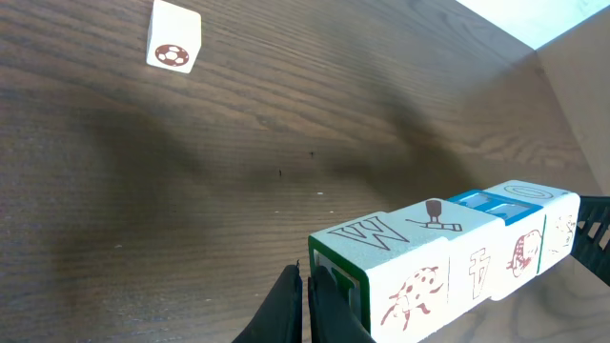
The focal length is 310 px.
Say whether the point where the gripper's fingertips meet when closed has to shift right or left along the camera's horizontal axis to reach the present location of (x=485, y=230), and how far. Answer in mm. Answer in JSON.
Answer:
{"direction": "right", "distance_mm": 58}

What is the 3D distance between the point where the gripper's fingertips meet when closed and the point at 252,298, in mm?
112

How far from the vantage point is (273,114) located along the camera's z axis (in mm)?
252

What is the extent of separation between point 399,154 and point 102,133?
0.262 metres

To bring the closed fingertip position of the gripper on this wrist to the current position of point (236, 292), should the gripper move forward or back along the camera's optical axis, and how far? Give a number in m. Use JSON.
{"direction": "forward", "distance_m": 0.093}

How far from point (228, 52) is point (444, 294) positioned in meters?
0.230

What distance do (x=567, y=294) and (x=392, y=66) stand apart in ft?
1.329

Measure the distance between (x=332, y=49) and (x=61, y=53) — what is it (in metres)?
0.232

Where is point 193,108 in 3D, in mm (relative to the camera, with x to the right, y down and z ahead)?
(-79, -45, 215)

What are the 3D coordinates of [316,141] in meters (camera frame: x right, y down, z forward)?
(0.007, -0.027, 0.267)

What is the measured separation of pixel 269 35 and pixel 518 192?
9.27 inches

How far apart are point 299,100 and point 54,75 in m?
0.169

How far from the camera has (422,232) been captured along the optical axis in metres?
0.096

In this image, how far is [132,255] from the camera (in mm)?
165

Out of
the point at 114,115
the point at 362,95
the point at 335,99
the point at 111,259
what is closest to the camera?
the point at 111,259

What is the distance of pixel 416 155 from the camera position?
0.343m

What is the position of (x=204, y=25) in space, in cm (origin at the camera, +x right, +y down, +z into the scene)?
(-8.2, -11.7, 24.4)

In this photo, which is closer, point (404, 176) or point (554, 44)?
point (404, 176)

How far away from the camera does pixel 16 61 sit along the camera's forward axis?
0.166 meters

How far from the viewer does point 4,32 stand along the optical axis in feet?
0.550

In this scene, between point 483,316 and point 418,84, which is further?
point 418,84

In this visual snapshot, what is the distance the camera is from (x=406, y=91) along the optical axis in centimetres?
38.0

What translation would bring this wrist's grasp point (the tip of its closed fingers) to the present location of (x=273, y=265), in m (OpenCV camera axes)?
(-0.023, 0.028, 0.112)

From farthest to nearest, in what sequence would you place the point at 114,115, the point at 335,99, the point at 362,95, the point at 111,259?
the point at 362,95 > the point at 335,99 > the point at 114,115 > the point at 111,259

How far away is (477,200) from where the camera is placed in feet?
0.424

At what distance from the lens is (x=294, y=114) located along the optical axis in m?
0.264

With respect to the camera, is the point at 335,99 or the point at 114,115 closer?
the point at 114,115
